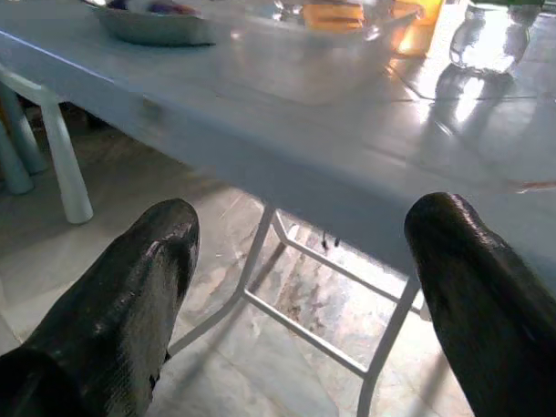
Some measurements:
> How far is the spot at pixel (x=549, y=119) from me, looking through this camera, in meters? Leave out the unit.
0.246
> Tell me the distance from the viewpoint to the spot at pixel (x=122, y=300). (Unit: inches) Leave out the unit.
2.4
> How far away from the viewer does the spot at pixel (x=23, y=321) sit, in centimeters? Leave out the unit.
92.4
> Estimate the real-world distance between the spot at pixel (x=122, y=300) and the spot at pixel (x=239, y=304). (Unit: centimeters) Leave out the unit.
97.7
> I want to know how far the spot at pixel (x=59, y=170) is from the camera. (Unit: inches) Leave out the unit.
44.0
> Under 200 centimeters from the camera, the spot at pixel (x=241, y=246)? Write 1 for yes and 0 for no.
1
